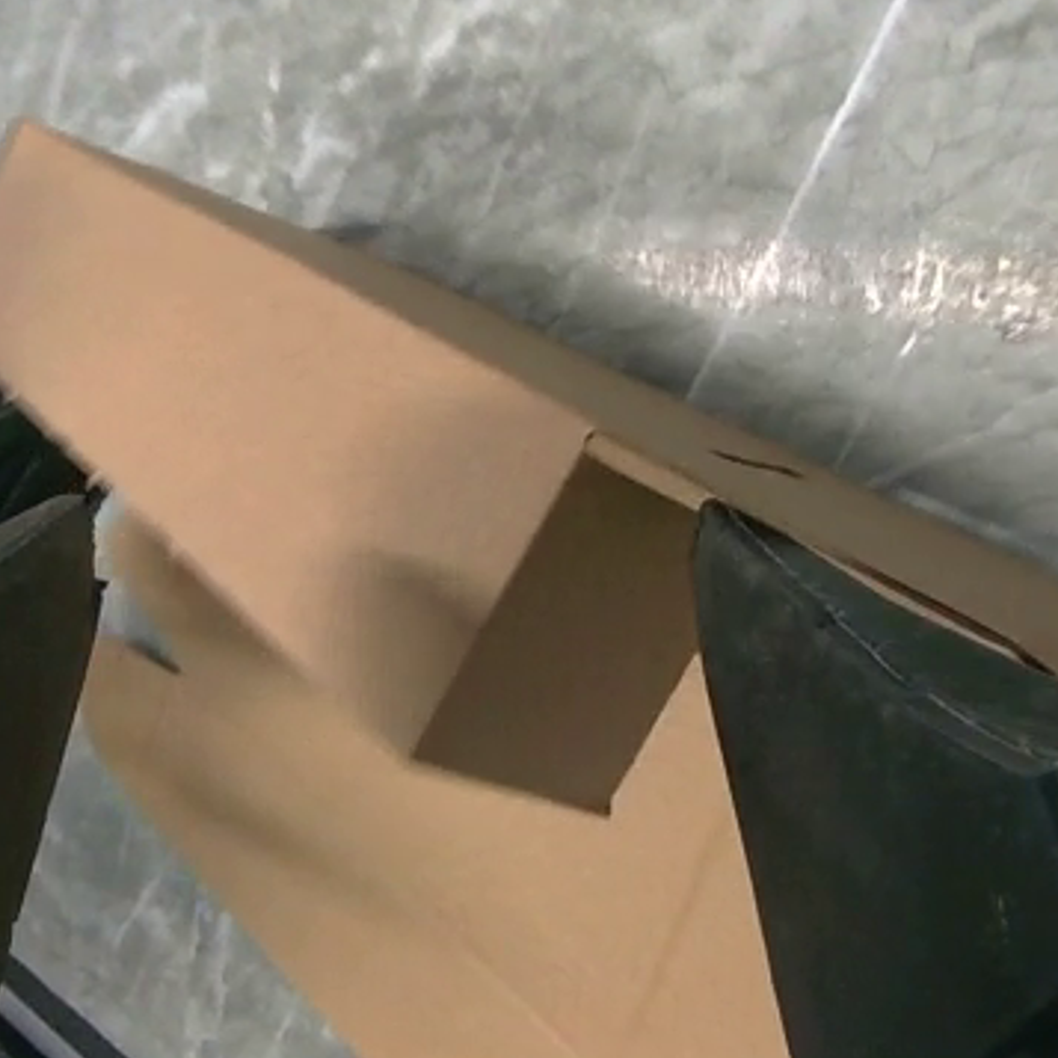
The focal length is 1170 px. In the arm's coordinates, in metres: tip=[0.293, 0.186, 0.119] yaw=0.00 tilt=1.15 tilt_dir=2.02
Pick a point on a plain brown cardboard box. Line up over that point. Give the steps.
Plain brown cardboard box: pixel (446, 508)
Where the gripper would land: (450, 527)
Gap right in the image ≈ -0.001 m
Gap up in the image ≈ 0.003 m
Image right, in the arm's axes = (cos(yaw), sin(yaw)) = (cos(0.00), sin(0.00)) = (1.000, 0.000)
Image up, in the arm's axes = (-sin(yaw), cos(yaw)) = (0.000, 1.000)
Move = gap right × image right + gap up × image up = -0.001 × (1.000, 0.000) + 0.003 × (0.000, 1.000) = (-0.001, 0.003) m
Goal = tip + move = (0.293, 0.186) + (-0.001, 0.003) = (0.292, 0.189) m
Distance to move = √((-0.001)² + 0.003²) = 0.003 m
Lined up already (within 0.02 m)? 0.003 < 0.02, so yes
